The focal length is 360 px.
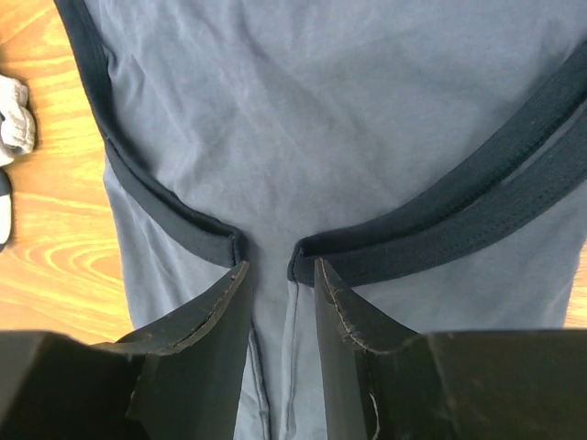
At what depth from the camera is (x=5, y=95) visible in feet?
0.857

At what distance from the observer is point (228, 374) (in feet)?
0.316

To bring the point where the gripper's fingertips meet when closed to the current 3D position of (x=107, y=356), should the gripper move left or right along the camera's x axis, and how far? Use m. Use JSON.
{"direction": "left", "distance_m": 0.017}

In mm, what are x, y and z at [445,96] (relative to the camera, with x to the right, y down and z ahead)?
(60, -51, 145)

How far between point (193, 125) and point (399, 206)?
12.3 centimetres

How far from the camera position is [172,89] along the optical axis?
0.208 metres

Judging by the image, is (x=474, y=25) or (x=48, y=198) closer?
(x=474, y=25)

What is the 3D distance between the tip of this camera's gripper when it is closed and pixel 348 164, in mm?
59

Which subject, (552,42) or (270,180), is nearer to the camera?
(552,42)

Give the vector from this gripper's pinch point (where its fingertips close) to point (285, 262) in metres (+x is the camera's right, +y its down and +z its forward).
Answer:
(0.000, 0.003, 0.050)

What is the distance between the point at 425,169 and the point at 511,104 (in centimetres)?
3.9

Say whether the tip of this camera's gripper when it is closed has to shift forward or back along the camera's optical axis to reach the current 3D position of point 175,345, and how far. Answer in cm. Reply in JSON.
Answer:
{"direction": "back", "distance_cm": 8.2}

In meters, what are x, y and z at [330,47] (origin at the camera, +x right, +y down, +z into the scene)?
(0.016, -0.078, 0.161)

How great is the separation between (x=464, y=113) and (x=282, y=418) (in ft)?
0.660

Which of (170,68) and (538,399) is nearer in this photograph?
(538,399)

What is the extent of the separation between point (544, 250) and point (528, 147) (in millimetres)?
41

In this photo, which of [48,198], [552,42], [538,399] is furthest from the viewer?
[48,198]

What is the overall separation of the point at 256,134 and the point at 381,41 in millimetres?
74

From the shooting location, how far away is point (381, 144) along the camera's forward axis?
161mm

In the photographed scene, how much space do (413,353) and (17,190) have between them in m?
0.377

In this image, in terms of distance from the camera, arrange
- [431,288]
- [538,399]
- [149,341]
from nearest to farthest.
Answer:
[538,399]
[149,341]
[431,288]

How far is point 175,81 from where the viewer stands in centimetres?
20.5

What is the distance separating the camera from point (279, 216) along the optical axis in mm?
194

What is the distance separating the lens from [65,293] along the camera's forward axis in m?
0.315

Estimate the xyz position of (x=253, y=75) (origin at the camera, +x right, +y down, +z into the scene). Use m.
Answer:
(-0.021, -0.074, 0.182)

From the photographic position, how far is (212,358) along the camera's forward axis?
7.8 cm

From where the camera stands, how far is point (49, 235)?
30.4 centimetres
